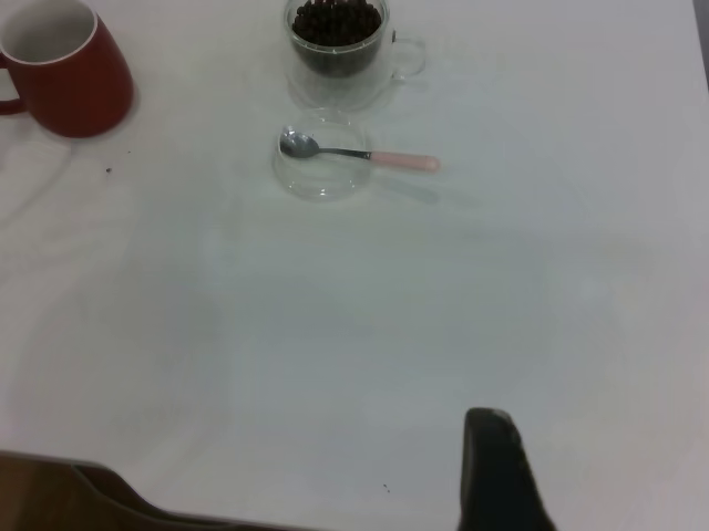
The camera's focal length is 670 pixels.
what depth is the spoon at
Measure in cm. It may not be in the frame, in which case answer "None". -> Approx. 57.2 cm.
